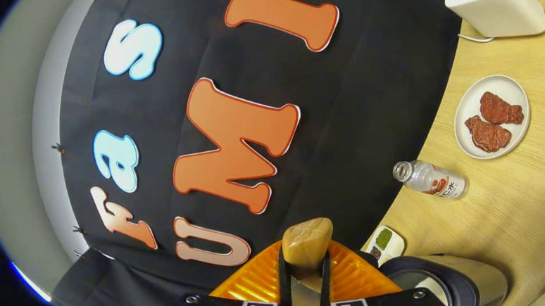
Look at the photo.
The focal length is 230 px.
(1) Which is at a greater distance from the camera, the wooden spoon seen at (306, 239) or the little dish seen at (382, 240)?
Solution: That would be the little dish.
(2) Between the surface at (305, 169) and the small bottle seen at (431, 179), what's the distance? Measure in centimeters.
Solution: roughly 34.3 centimeters
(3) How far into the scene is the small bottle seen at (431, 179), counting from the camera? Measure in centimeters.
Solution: 32.8 centimeters or so.
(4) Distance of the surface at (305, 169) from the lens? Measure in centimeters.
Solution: It's roughly 61.0 centimeters from the lens.
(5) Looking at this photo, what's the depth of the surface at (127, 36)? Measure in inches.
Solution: Close to 19.6 inches.
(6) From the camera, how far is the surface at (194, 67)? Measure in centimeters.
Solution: 52.8 centimeters.
